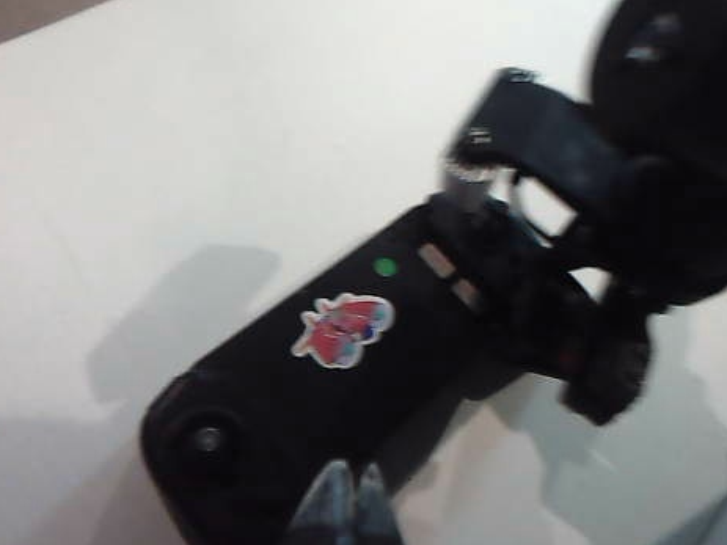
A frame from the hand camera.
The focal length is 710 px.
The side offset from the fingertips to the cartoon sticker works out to 3.1 cm to the left.
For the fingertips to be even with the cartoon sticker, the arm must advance 20.9 cm.
